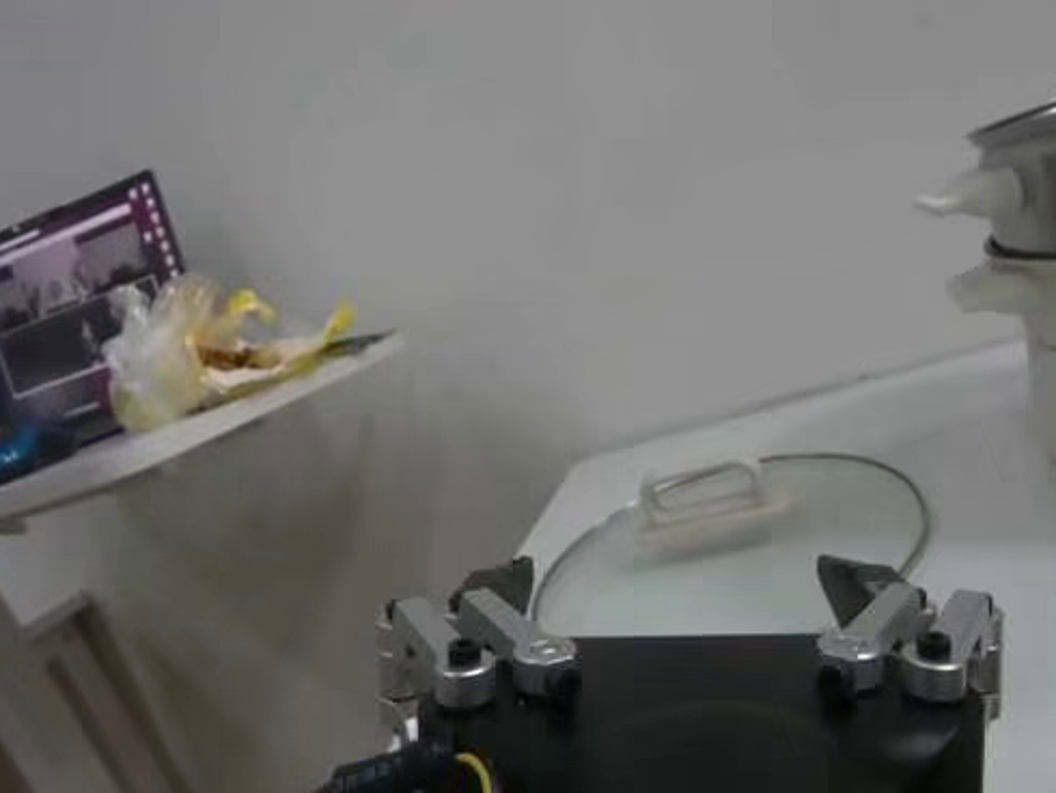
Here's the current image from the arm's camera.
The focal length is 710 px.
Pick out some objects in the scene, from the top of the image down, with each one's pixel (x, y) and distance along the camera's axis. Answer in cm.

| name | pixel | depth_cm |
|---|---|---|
| clear plastic bag | [175, 354] | 49.9 |
| glass pot lid | [723, 548] | 52.1 |

